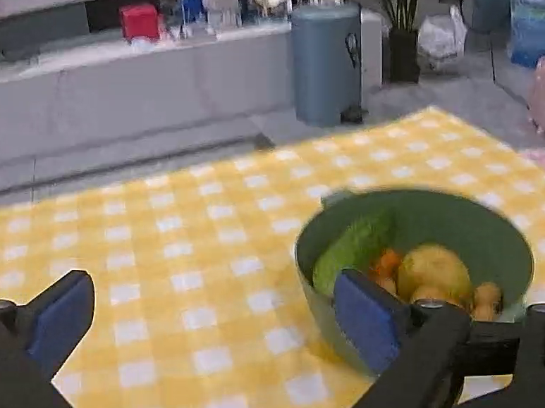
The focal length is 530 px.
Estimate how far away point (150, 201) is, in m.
0.663
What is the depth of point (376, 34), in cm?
202.3
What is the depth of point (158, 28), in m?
1.947
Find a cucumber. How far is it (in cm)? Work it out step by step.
Location: (369, 235)
Edges: (339, 236), (369, 266)
Size in pixels = √((369 − 339)² + (266 − 236)²) = 42 px
Actual size ≈ 3.3 cm
Distance from the camera = focal length × actual size ÷ size in pixels = 530 × 3.3 ÷ 42 = 41.6 cm
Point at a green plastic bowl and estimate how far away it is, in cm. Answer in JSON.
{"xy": [494, 251], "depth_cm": 40.6}
